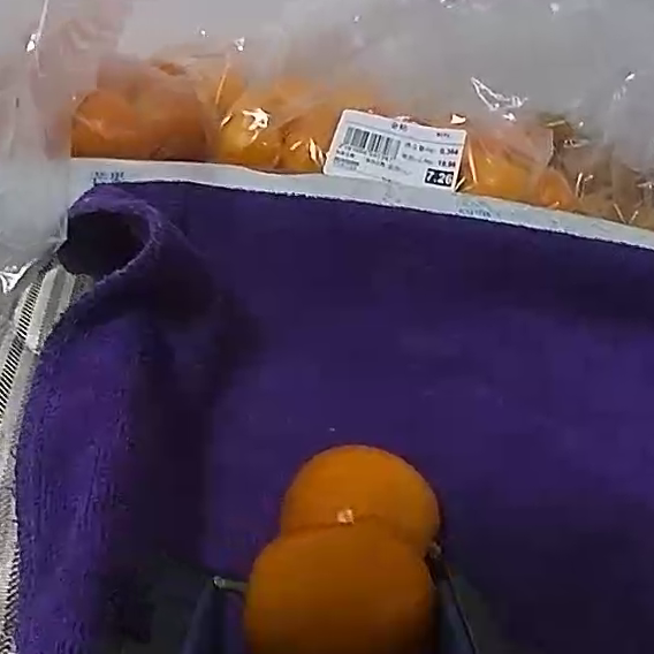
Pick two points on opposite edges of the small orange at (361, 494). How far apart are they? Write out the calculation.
Real size ≈ 3.2 cm
Opposite edges: (290, 484), (438, 505)
Apparent size = √((438 − 290)² + (505 − 484)²) = 149 px
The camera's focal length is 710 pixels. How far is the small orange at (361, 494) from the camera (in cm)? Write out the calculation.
Distance from the camera = focal length × real size / apparent size = 710 × 3.2 / 149 = 15.2 cm
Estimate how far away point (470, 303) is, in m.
0.24
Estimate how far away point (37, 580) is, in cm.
11.9
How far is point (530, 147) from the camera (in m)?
0.30
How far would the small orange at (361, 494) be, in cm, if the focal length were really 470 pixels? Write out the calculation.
Distance from the camera = focal length × real size / apparent size = 470 × 3.2 / 149 = 10.1 cm
